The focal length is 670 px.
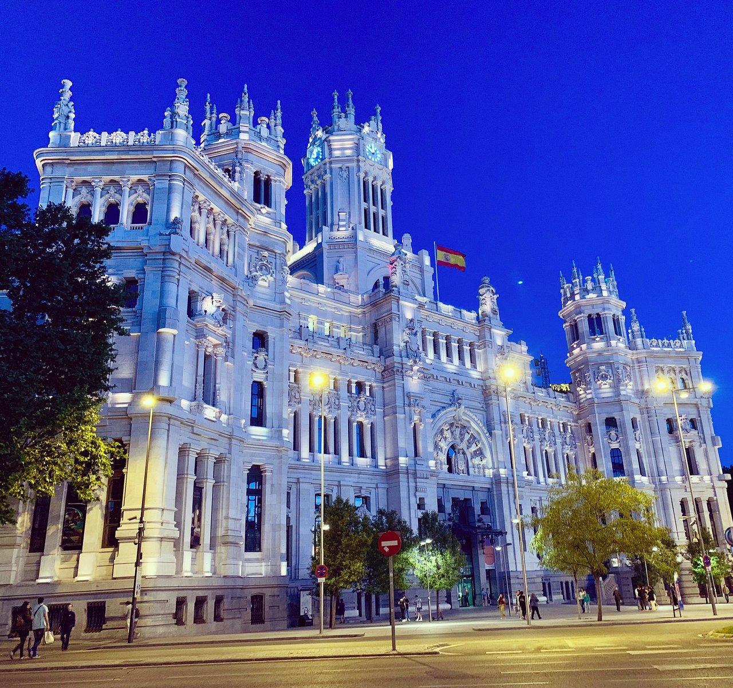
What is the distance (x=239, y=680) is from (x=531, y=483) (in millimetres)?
62600

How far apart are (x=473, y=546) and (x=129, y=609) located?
3919cm

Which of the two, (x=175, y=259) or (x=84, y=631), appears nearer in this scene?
(x=84, y=631)

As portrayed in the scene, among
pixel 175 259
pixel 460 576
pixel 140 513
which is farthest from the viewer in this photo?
pixel 460 576

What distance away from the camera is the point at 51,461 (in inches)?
1192

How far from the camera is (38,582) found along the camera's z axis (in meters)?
34.9

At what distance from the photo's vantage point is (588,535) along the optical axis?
1620 inches

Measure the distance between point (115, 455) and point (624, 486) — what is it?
31.6m

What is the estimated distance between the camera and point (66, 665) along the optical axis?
70.5ft

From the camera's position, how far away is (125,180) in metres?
44.0

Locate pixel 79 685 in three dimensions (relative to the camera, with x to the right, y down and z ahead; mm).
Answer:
(-6781, 8075, 15789)

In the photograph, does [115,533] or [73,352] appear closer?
[73,352]

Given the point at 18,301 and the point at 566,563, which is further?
the point at 566,563

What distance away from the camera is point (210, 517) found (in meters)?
42.3

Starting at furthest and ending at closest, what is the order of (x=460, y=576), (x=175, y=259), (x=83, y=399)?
1. (x=460, y=576)
2. (x=175, y=259)
3. (x=83, y=399)

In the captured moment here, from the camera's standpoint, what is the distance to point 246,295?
49.3 metres

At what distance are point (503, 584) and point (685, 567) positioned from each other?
20.4 m

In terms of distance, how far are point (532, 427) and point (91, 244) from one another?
56.4 meters

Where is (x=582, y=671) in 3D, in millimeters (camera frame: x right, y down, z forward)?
(4932, 7480, 15266)

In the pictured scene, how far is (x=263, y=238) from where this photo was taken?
54.1 m

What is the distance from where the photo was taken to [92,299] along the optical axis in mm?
31875

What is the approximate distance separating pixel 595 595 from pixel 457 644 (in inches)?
2166

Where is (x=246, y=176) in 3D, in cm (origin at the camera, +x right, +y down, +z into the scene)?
(-1000, -1394, 5562)
